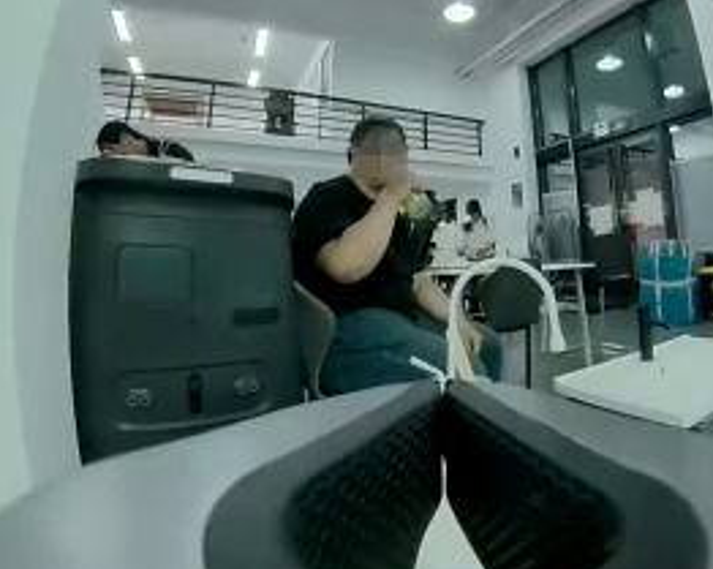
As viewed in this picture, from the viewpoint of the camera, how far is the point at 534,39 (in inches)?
217.95

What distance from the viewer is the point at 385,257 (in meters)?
1.42

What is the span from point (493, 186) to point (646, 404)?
665.5 cm

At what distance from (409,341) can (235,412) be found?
1.601 ft

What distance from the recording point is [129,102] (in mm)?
5413

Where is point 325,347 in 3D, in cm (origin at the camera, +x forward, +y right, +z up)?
(122.2, -9.0, -18.0)

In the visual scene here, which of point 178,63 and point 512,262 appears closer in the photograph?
point 512,262

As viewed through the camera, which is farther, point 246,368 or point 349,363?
point 349,363

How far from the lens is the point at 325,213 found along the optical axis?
4.280 ft

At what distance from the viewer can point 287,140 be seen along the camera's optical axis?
6.05m

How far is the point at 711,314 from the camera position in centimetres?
352.6

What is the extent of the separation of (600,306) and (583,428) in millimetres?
3162

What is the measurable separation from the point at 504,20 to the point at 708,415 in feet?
23.37

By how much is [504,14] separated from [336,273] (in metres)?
6.67

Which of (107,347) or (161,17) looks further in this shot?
(161,17)

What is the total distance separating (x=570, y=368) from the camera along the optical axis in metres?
2.82

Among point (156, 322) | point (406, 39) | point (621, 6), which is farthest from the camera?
point (406, 39)

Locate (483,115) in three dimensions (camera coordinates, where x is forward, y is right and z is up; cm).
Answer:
(716.5, 240.5, 321.3)

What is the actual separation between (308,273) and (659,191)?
5.21 metres

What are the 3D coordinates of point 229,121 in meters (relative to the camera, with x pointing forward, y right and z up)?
(6.075, -2.053, 2.457)

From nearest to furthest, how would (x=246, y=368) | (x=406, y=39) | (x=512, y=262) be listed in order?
(x=512, y=262) < (x=246, y=368) < (x=406, y=39)

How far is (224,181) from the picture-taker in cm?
86.6

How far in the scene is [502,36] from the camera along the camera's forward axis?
604.0 centimetres
